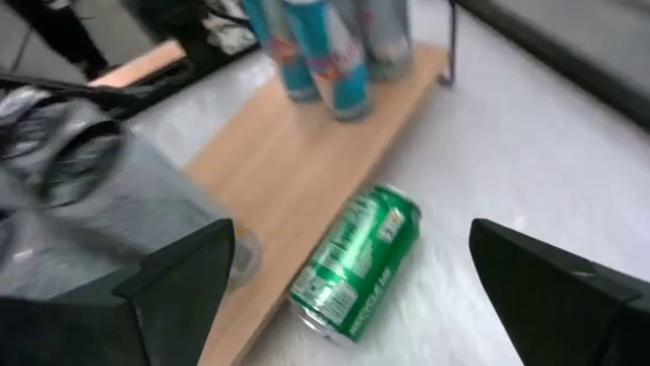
Q1. how much further does the gripper need to advance to be level with the green can located at (343, 279)
No need to be exact. Reply in plain English.
A1. Ignoring sideways offset, the green can located at (343, 279) is ahead of the fingertips along the gripper's pointing direction by 0.10 meters.

